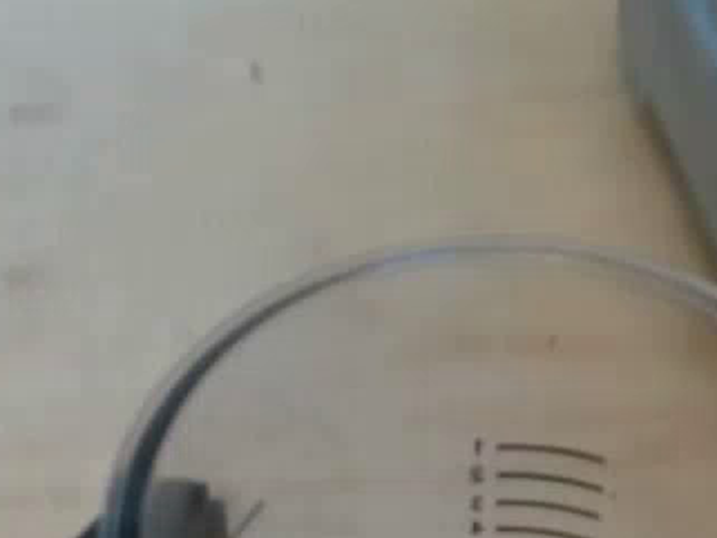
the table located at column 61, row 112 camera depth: 338 mm.
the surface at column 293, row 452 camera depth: 114 mm.
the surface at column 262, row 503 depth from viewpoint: 113 mm.
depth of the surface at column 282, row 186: 313 mm.
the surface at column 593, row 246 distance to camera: 292 mm.
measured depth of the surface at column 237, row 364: 108 mm.
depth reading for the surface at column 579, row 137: 323 mm.
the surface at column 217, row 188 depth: 313 mm.
